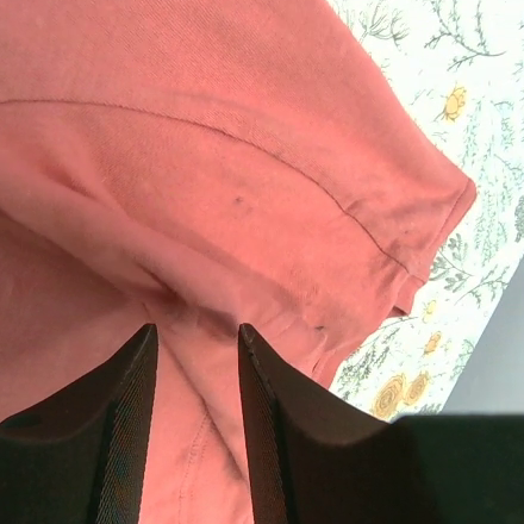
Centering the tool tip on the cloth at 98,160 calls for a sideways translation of 1.1 inches to the left.
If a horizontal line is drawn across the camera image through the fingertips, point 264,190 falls above it.
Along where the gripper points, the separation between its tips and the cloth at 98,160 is 1.2 inches.
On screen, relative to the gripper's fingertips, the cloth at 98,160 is higher.
